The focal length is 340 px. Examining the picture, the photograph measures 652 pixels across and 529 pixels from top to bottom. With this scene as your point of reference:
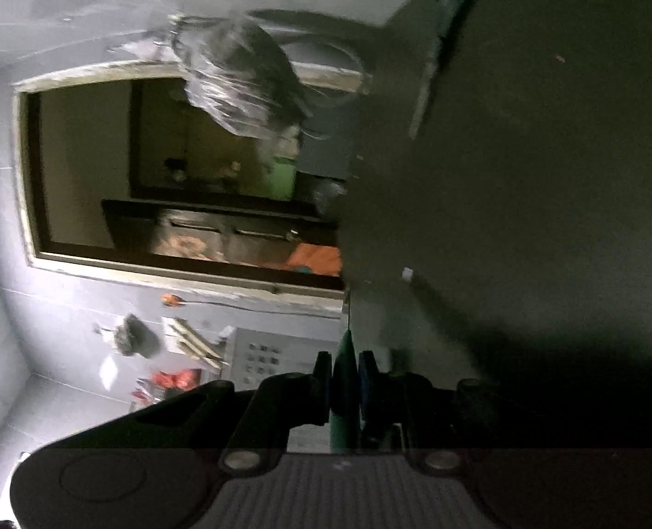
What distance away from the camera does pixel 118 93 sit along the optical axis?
1.752 meters

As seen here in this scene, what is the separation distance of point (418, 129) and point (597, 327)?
0.865ft

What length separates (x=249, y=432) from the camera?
0.209 ft

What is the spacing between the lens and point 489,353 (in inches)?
5.84

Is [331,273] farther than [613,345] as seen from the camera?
Yes

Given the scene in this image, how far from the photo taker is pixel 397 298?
0.308 meters

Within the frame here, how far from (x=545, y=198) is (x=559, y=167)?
15 millimetres

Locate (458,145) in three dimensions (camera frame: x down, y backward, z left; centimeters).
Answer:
(-8.2, -21.2, -8.9)

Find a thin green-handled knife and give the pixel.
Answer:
[345, 424]

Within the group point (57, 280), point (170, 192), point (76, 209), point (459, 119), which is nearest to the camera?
point (459, 119)

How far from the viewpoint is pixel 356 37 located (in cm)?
68.6

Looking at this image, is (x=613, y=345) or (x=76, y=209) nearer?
(x=613, y=345)

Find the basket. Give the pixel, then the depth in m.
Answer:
(265,359), 0.258 m

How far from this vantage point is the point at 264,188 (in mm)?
2292

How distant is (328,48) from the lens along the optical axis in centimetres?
74.7

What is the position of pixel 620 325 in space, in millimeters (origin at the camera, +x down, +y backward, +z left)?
(17, -73, -87)

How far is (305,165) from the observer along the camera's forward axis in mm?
1338

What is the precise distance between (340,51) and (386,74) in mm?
359

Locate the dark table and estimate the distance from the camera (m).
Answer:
(547, 235), 0.117 m

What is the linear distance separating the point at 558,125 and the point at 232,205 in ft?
6.736
